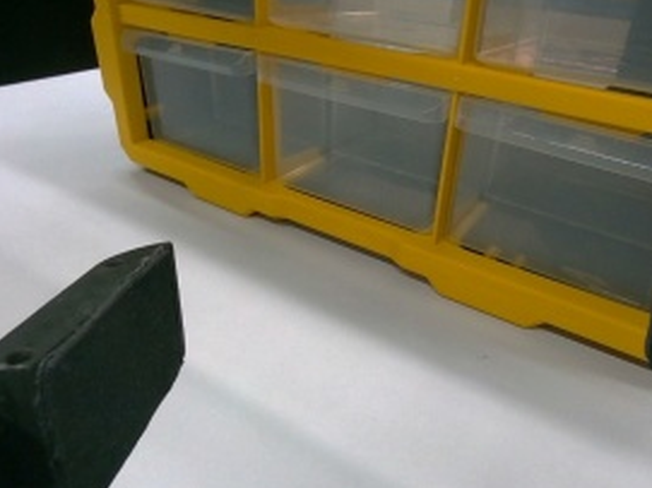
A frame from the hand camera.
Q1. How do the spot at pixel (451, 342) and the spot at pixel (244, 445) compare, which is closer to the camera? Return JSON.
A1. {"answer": "spot at pixel (244, 445)"}

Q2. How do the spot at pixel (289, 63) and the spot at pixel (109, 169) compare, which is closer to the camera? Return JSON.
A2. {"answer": "spot at pixel (289, 63)"}

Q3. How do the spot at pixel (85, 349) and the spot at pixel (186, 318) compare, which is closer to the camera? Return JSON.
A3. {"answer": "spot at pixel (85, 349)"}

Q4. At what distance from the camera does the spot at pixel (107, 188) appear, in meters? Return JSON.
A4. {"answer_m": 0.383}

